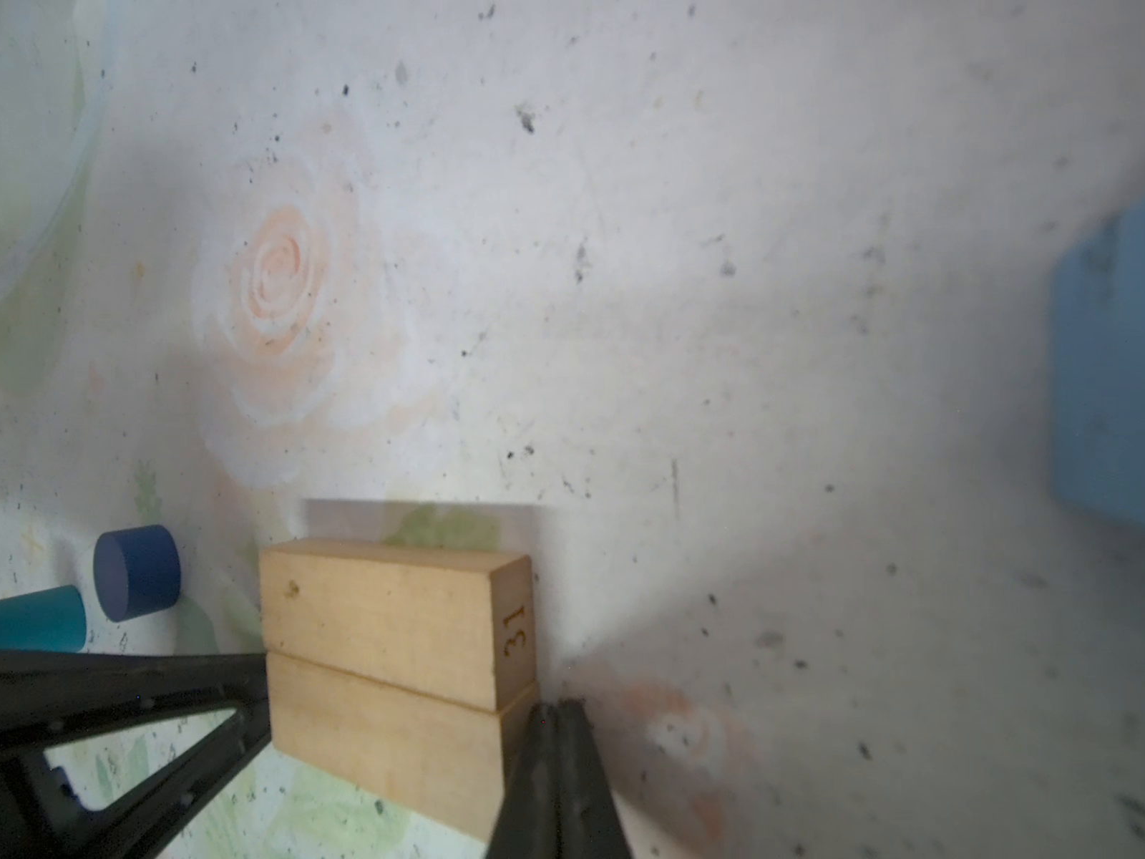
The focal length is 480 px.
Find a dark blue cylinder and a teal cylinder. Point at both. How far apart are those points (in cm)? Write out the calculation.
Dark blue cylinder: at (137, 570), depth ≈ 16.5 cm
Teal cylinder: at (32, 621), depth ≈ 20.8 cm
Offset in the image plane ≈ 8.9 cm
Depth offset = 20.8 - 16.5 = 4.3 cm
Distance = √(offset in the image plane² + depth offset²) = √(8.9² + 4.3²) = 9.9 cm
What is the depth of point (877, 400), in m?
0.07
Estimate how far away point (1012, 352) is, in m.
0.06
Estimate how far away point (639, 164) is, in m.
0.09
